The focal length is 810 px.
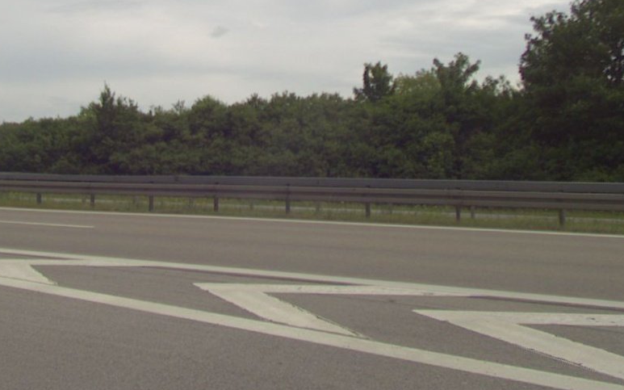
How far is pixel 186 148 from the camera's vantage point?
43563mm

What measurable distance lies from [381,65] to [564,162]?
10.7 meters

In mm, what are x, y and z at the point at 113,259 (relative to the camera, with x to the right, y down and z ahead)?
(-2684, 856, 10677)

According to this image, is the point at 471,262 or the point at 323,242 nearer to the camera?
the point at 471,262

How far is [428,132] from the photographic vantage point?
127 feet

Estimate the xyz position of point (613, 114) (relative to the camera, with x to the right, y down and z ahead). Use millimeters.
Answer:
(12532, -3419, 36548)

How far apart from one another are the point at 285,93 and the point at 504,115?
12.5 meters

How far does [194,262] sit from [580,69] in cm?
2805

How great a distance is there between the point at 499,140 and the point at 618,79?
5.40 meters

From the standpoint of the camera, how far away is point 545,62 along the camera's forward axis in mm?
36786

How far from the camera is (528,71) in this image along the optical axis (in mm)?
39386

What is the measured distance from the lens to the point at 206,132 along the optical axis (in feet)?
146

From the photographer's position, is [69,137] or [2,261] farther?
[69,137]

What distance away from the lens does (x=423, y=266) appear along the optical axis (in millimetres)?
10615

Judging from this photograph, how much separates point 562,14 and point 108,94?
24339 millimetres

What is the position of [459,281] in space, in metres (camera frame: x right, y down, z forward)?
(1.58, 0.91, 9.38)

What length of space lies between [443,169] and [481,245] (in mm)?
24811

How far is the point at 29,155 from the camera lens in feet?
153

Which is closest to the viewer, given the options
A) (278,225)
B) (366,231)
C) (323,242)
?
(323,242)

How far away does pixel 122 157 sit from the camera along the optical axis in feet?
145

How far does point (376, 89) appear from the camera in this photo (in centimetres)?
4321

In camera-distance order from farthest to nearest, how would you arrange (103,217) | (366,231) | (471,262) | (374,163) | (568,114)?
(374,163) → (568,114) → (103,217) → (366,231) → (471,262)

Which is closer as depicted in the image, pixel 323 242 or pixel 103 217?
pixel 323 242
